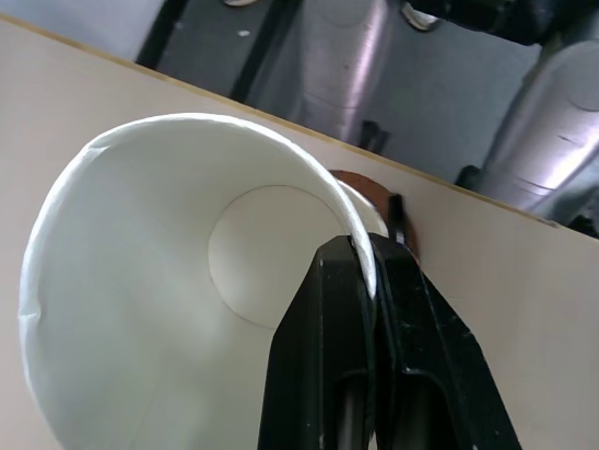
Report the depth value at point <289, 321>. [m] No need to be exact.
0.07m from the camera.
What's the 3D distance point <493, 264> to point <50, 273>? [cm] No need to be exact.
The distance is about 23cm.
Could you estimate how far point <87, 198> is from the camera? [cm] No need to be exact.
The depth is 10cm.
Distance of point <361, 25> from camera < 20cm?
no
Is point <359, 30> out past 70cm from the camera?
no
